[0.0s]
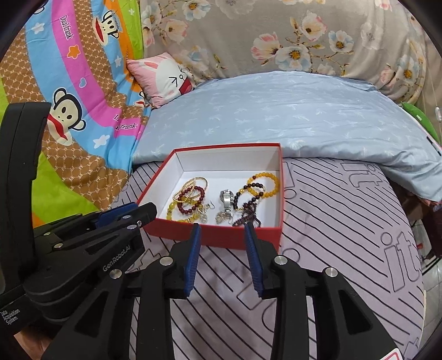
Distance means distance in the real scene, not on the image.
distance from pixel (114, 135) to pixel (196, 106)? 0.343 m.
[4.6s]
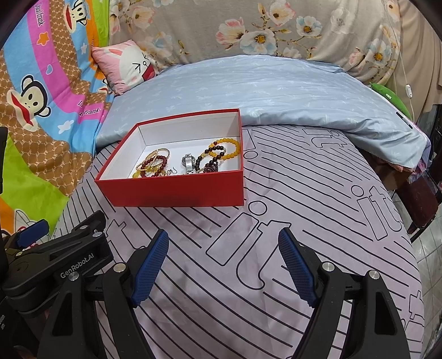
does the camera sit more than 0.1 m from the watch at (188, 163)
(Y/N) Y.
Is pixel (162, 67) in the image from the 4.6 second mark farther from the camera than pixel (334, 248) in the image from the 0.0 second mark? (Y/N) Y.
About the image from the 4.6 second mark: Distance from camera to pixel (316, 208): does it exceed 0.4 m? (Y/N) N.
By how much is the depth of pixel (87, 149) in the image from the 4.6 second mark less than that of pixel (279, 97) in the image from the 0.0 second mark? 0.185 m.
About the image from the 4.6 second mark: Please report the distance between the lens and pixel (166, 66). 0.947 m.
